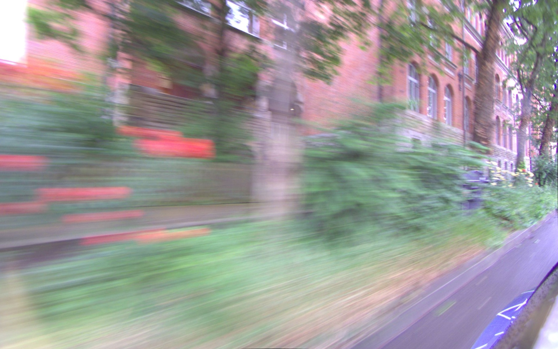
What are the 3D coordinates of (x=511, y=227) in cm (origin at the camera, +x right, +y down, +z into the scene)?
(577, 133, 705)

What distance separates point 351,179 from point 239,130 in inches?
521

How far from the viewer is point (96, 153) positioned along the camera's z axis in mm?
5572

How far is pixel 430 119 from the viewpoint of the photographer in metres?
17.7

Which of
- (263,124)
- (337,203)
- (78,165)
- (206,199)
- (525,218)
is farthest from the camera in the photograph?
(263,124)

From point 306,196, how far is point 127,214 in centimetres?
362

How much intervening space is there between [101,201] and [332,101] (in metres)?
4.69

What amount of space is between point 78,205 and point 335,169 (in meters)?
4.58

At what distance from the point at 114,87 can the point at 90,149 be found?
4.43 feet

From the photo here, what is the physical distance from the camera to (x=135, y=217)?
19.2 ft

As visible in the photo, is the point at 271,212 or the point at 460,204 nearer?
the point at 460,204

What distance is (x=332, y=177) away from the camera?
13.5ft

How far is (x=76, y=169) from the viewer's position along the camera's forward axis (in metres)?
5.33

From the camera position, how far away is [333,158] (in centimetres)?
440

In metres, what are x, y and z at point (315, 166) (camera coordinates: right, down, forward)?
(0.58, -0.06, 4.16)

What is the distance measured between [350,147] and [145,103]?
11.7 meters

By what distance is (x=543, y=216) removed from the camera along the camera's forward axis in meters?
8.84

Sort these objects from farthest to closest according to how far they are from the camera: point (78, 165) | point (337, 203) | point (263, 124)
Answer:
point (263, 124), point (78, 165), point (337, 203)

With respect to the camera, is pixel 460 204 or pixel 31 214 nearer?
pixel 31 214

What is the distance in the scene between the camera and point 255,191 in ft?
30.2

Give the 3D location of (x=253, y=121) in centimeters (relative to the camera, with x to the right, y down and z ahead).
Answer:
(-131, -287, 1722)

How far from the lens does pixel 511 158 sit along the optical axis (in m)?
31.1

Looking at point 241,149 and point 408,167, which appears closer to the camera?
point 408,167
